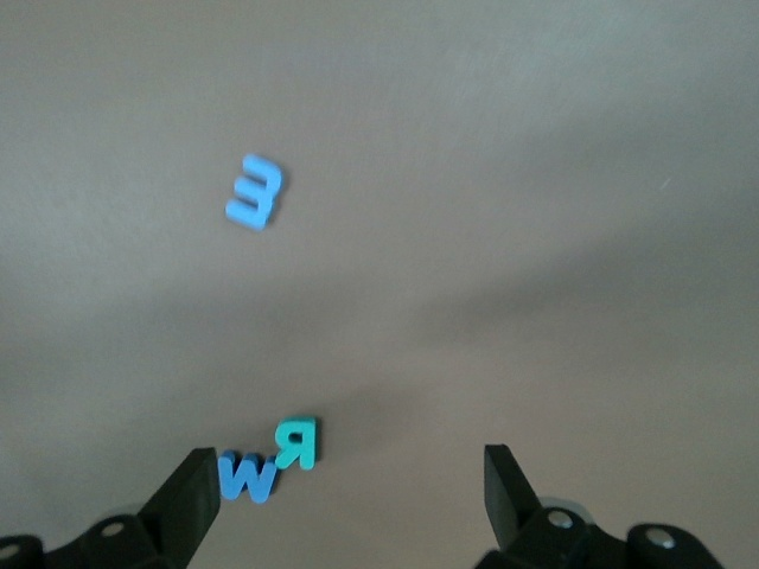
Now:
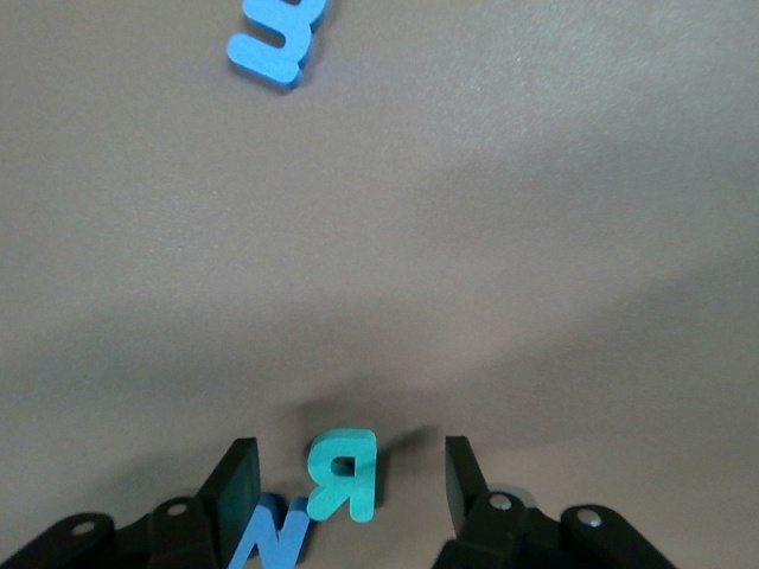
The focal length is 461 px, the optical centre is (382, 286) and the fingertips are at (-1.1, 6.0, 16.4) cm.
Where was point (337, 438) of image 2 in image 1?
[291, 421]
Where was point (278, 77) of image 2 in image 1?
[254, 224]
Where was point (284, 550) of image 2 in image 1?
[262, 486]
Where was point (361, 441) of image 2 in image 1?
[305, 423]
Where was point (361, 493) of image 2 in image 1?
[306, 452]
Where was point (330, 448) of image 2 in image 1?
[287, 428]
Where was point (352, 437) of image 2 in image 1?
[300, 421]
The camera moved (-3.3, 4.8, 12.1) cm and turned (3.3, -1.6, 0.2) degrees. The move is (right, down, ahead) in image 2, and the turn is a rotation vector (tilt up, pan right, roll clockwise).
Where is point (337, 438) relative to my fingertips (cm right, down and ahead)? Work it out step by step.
Match in image 1: (291, 421)
Lens distortion: small
Corrected for the turn = (291, 421) rotated by (-3.3, 1.6, -0.2) degrees = (303, 450)
Parallax in x = 303 − 337 = -34 px
Pixels from centre = 303 − 382 = -79 px
Depth = (focal length × move right − pixels from centre × move ahead) / parallax = (461 × (-3.3) − (-79) × 12.1) / (-34) = (-1521.3 − (-955.9)) / (-34) = -565.4 / (-34) = 16.6 cm
Right of the camera = (x − centre x) × depth / focal length = (337 − 382) × 16.6 / 461 = -1.6 cm
Down from the camera = (y − centre y) × depth / focal length = (438 − 286) × 16.6 / 461 = 5.5 cm
From the fingertips = (right, down, depth) − fingertips = (-1.6, 5.5, 16.6) − (-1.1, 6.0, 16.4) = (-0.5, -0.5, 0.2) cm
Between the fingers? yes
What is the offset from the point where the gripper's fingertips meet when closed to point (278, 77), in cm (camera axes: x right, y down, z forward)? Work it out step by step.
Match in image 1: (254, 224)
Lens distortion: small
Corrected for the turn = (254, 224) rotated by (-3.3, 1.6, -0.2) degrees = (268, 252)
Parallax in y = 252 − 77 = 175 px
Pixels from centre = 252 − 286 = -34 px
Depth = (focal length × move down − pixels from centre × move ahead) / parallax = (461 × 4.8 − (-34) × 12.1) / 175 = (2212.8 − (-411.4)) / 175 = 2624.2 / 175 = 15.0 cm
Right of the camera = (x − centre x) × depth / focal length = (278 − 382) × 15.0 / 461 = -3.4 cm
Down from the camera = (y − centre y) × depth / focal length = (77 − 286) × 15.0 / 461 = -6.8 cm
From the fingertips = (right, down, depth) − fingertips = (-3.4, -6.8, 15.0) − (-1.1, 6.0, 16.4) = (-2.3, -12.8, -1.4) cm
Between the fingers? no
